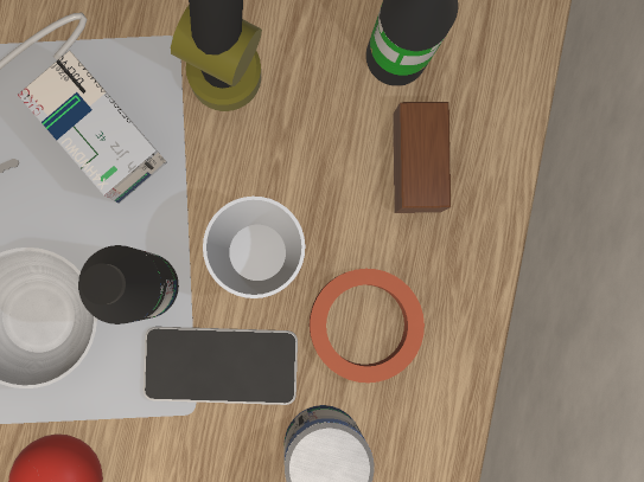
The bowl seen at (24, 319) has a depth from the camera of 0.762 metres.
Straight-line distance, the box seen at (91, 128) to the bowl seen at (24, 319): 0.199 metres.
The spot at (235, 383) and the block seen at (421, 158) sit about 0.271 metres from each other.
